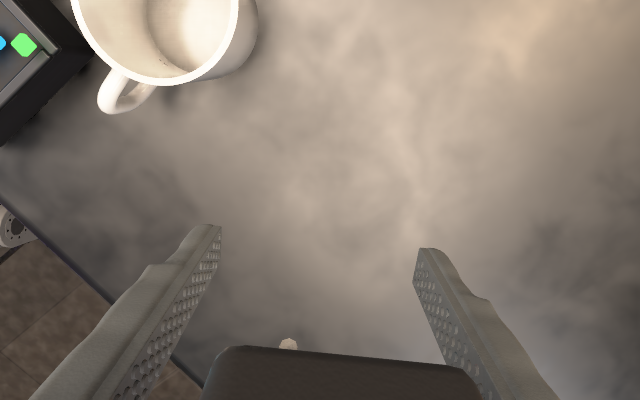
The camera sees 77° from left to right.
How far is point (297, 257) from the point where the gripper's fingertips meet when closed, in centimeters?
19.4

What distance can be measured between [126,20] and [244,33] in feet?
0.277

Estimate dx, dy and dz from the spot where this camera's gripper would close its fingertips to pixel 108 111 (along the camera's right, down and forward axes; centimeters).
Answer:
(-13.2, -7.8, 8.5)

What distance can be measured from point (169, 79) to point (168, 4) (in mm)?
102

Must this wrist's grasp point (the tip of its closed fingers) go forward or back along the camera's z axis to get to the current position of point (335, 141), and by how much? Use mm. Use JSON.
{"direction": "forward", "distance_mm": 160}

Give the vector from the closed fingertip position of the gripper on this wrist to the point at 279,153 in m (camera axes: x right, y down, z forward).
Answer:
(-0.033, -0.061, 0.163)

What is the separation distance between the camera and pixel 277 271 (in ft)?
1.189

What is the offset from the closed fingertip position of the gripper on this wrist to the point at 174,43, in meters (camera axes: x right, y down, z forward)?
(-0.108, -0.140, 0.133)

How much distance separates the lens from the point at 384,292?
0.368 meters

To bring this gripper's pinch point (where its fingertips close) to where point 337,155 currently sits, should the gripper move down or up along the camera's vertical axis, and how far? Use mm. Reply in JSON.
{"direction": "up", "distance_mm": 59}

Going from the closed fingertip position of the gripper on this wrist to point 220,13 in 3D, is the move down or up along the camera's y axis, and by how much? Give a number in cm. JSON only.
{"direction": "up", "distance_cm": 15.9}

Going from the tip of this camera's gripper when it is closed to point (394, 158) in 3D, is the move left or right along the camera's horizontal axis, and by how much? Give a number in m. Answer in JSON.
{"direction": "right", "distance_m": 0.062}

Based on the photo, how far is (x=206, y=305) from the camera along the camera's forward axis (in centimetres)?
37.3

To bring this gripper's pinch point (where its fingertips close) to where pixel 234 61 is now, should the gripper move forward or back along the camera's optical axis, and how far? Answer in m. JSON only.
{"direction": "forward", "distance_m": 0.100}

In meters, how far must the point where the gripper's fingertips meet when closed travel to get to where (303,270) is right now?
0.200

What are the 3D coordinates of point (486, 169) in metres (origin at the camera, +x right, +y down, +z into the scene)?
(0.138, -0.025, 0.333)

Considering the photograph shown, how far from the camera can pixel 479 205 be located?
34.3 cm

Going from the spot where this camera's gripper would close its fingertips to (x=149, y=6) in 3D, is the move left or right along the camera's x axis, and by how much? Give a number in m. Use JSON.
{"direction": "left", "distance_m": 0.124}

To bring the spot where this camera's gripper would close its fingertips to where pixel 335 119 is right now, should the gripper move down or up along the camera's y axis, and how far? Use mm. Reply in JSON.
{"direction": "up", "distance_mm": 87}

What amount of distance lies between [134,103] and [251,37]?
9.4 cm
